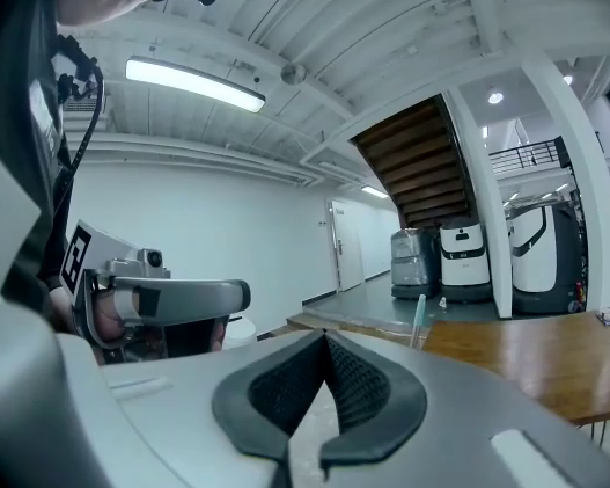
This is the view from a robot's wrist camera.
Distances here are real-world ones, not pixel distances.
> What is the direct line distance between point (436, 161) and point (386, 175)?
828 millimetres
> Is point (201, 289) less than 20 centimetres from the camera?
Yes
